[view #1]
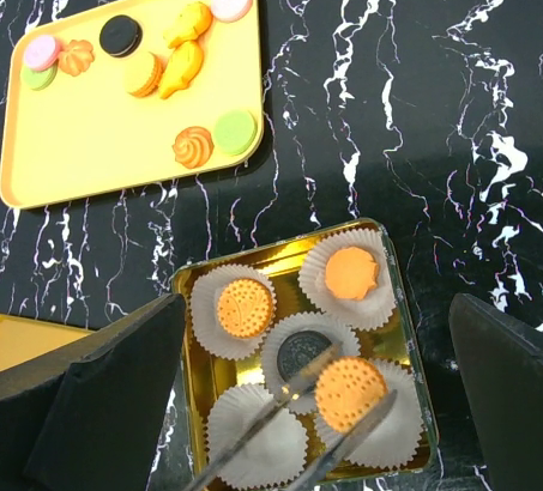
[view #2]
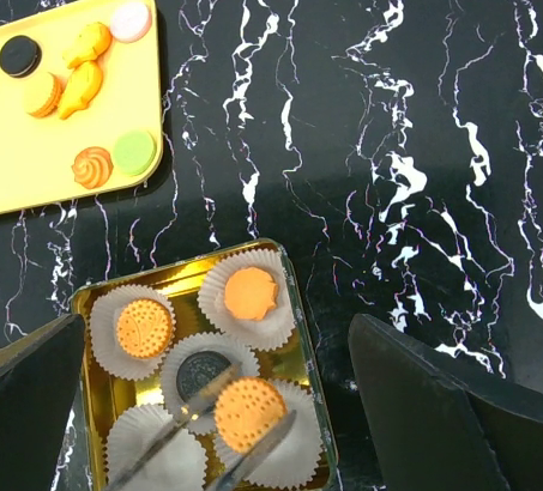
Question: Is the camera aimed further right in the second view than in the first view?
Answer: yes

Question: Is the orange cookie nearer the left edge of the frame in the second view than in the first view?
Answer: yes

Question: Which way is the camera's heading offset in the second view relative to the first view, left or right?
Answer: right

